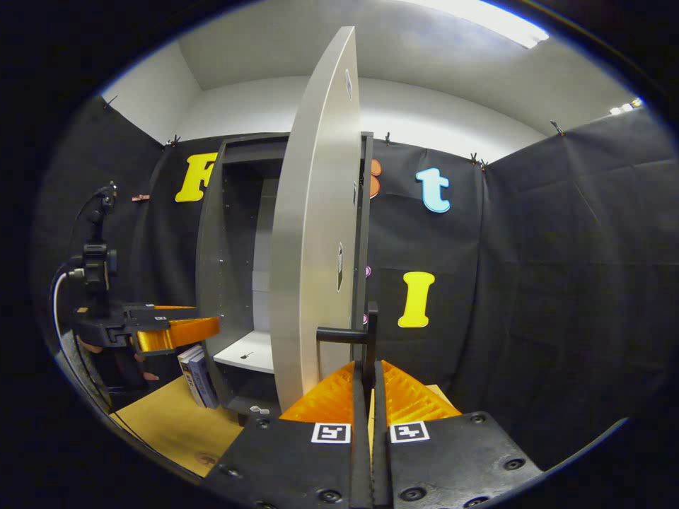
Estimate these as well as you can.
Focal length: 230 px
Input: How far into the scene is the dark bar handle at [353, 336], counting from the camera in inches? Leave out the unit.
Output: 4.7
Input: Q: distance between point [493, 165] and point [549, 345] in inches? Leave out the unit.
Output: 41.7
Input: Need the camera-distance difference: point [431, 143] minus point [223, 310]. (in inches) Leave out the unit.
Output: 19.7
